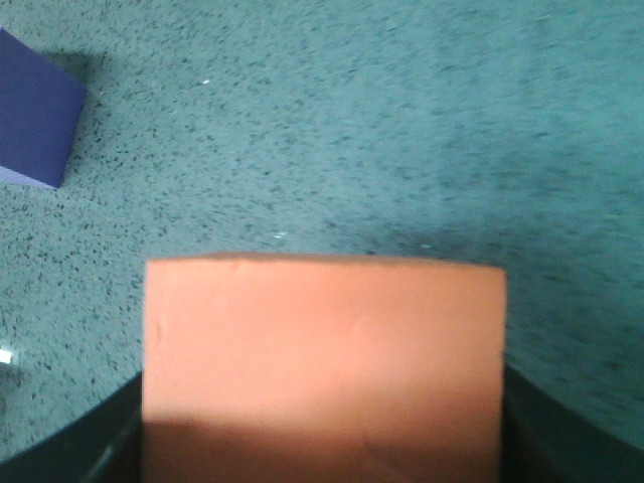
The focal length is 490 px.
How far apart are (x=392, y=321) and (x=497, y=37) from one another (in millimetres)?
203

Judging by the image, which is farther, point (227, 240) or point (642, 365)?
point (227, 240)

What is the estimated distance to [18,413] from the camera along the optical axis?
246mm

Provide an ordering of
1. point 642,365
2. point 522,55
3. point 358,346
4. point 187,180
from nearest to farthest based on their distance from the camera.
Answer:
point 358,346, point 642,365, point 522,55, point 187,180

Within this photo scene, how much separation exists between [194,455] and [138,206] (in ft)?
0.688

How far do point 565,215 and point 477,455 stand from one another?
0.555 ft

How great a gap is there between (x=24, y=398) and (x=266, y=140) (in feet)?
0.575

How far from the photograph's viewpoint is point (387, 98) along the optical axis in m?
0.240

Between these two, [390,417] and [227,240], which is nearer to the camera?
[390,417]

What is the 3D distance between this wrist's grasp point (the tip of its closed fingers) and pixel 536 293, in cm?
12.4

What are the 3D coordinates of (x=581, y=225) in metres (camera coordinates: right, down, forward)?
(0.109, -0.002, 0.207)

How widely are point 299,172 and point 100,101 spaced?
126 millimetres

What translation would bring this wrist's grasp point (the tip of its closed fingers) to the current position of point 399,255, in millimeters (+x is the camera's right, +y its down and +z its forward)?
(33, -21, 105)

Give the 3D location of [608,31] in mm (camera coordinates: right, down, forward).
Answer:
(130, -89, 224)

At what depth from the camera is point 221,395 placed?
0.267 feet

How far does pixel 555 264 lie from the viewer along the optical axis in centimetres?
20.6

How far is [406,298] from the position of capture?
7.7 centimetres

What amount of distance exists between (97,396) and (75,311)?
0.044 meters

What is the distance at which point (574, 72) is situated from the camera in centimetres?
22.3

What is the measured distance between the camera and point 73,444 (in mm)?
69

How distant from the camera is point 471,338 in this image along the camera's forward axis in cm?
7.6

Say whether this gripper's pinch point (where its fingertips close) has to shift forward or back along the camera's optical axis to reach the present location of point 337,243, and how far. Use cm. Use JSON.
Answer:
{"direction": "forward", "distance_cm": 11.3}

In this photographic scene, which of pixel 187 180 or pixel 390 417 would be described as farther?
pixel 187 180

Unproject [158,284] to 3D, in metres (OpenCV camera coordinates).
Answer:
(-0.026, 0.009, 0.081)

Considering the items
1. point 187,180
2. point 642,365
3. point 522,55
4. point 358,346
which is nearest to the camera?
point 358,346

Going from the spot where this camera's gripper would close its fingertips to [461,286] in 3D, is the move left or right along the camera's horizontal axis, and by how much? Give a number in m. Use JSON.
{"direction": "right", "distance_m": 0.019}

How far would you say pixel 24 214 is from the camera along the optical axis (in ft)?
0.894
